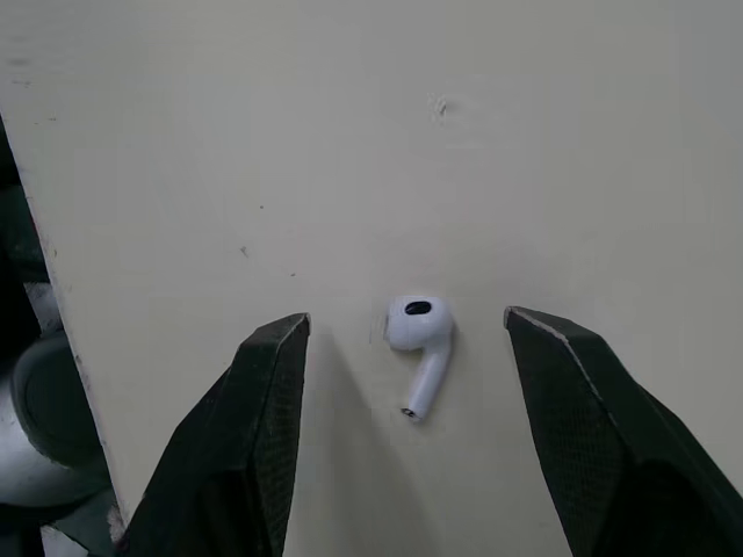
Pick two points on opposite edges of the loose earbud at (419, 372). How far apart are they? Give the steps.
Real span ≈ 3.0 cm
Opposite edges: (419, 296), (419, 421)
Span in the image = 421 − 296 = 125 px
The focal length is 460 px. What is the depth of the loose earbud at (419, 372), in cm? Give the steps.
Depth = focal length × real span / span in the image = 460 × 3.0 / 125 = 11.0 cm
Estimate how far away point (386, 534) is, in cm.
10.2
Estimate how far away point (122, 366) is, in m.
0.119
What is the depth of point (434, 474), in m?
0.106
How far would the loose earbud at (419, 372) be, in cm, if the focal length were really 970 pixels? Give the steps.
Depth = focal length × real span / span in the image = 970 × 3.0 / 125 = 23.3 cm
